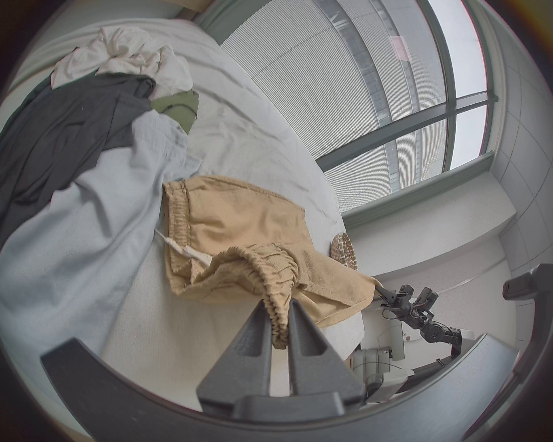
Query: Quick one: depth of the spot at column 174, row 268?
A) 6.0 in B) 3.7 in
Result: A) 6.0 in
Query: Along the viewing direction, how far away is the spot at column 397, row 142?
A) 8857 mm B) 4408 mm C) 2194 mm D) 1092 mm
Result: D) 1092 mm
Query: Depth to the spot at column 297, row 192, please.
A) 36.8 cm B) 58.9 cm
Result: B) 58.9 cm
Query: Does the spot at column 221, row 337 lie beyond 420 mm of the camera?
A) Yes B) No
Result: B) No
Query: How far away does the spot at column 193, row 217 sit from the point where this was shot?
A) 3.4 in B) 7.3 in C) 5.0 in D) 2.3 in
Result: B) 7.3 in
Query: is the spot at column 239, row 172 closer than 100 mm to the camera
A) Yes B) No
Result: B) No
